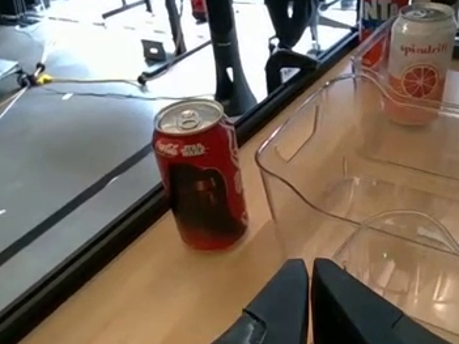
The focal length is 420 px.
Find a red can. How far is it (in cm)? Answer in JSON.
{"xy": [203, 173], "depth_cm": 32.2}
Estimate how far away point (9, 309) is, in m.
0.329
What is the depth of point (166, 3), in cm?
313.6
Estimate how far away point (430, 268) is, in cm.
34.2
